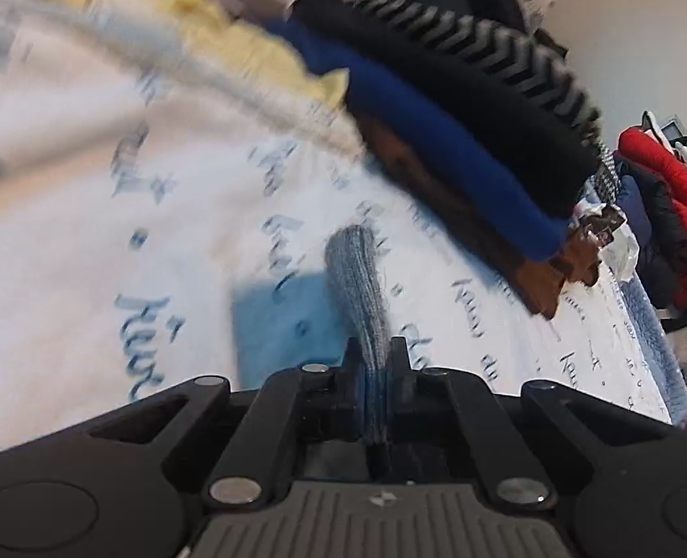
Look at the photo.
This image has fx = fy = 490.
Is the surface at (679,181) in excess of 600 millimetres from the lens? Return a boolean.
True
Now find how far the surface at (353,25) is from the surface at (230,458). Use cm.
38 centimetres.
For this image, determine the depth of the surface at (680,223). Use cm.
141 centimetres.
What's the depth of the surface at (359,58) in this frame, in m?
0.35 metres.
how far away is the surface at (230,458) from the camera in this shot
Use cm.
7 centimetres.
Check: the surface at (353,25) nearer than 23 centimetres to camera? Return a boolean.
False
